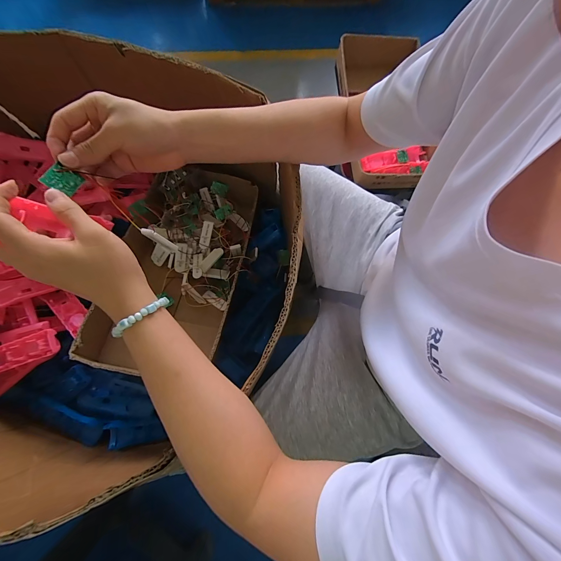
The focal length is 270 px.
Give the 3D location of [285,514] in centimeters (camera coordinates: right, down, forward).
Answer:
(0.4, 18.8, 22.1)

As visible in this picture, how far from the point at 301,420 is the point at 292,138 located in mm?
421

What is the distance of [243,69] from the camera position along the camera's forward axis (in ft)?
4.961

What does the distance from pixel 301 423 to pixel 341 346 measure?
0.464 feet

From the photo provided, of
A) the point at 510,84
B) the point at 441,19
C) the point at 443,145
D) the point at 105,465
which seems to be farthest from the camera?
the point at 441,19

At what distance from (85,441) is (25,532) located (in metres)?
0.280

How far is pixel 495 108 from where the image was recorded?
0.195m

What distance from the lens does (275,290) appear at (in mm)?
592

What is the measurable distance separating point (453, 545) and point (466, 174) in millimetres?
238

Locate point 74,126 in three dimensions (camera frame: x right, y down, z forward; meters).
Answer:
(-0.205, -0.153, 0.274)

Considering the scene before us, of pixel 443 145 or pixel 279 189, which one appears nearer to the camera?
pixel 443 145

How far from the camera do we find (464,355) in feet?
0.589

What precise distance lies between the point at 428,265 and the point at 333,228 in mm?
299

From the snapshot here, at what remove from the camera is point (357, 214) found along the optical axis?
52.7 cm

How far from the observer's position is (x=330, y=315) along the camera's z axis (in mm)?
505

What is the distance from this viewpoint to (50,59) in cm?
45.3

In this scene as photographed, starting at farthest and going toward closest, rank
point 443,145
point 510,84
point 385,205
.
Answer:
1. point 385,205
2. point 443,145
3. point 510,84

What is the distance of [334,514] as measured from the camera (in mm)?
186

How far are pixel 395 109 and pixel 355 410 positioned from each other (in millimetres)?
408

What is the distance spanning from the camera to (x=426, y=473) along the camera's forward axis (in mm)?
184

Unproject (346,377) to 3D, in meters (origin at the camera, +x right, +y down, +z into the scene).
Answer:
(0.108, 0.159, 0.448)

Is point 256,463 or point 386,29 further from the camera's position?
point 386,29

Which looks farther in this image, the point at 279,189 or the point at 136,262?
the point at 279,189
